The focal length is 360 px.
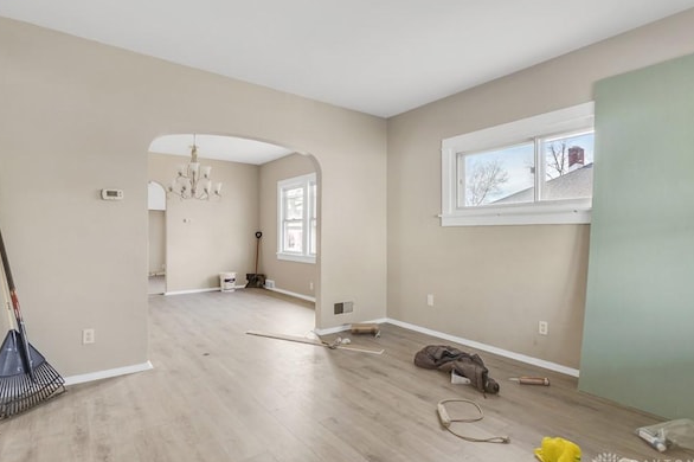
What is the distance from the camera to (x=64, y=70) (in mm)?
2808

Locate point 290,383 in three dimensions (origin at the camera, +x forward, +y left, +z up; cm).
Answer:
(292, 46, -123)

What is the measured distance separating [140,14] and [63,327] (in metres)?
2.42

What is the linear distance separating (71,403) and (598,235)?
13.4 feet

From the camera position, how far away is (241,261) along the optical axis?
7.99 meters

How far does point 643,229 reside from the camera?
261cm

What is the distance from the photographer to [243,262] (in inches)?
316

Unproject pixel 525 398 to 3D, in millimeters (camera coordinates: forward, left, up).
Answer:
(2719, -1329, -1252)

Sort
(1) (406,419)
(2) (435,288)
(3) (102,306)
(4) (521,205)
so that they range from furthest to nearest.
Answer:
1. (2) (435,288)
2. (4) (521,205)
3. (3) (102,306)
4. (1) (406,419)

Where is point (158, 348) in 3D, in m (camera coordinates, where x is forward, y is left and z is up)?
(3.71, 1.95, -1.22)

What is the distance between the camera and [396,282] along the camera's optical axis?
190 inches

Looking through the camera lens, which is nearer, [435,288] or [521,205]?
[521,205]

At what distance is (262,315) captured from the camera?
5.27 meters

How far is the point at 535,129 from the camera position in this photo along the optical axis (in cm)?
339

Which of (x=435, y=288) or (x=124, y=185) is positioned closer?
(x=124, y=185)

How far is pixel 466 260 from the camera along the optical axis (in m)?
3.99

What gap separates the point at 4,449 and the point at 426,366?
2.95 metres

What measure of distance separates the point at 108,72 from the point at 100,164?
0.76m

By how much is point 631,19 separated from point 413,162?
239 cm

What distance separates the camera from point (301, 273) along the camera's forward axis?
6818 mm

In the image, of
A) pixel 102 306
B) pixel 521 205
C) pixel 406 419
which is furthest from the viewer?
pixel 521 205

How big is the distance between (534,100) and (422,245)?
195 centimetres

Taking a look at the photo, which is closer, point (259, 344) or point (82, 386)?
point (82, 386)
